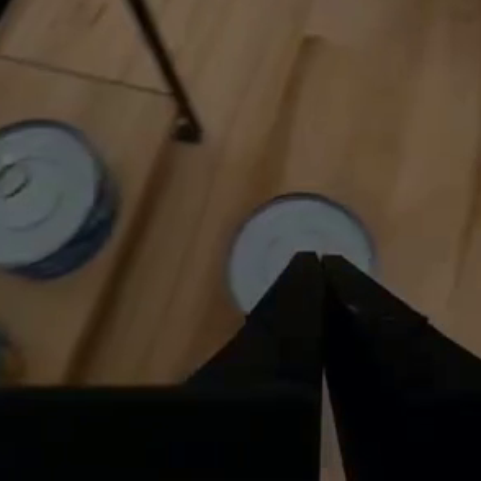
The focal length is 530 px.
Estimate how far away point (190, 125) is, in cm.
35.7
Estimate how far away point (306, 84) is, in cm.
37.5
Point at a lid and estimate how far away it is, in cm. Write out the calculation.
Pixel: (300, 224)
Opposite edges: (230, 265), (360, 222)
Apparent size = √((360 - 230)² + (265 - 222)²) = 137 px
True size ≈ 7.7 cm
Depth = focal length × true size / apparent size = 530 × 7.7 / 137 = 29.8 cm
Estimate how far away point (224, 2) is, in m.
0.412
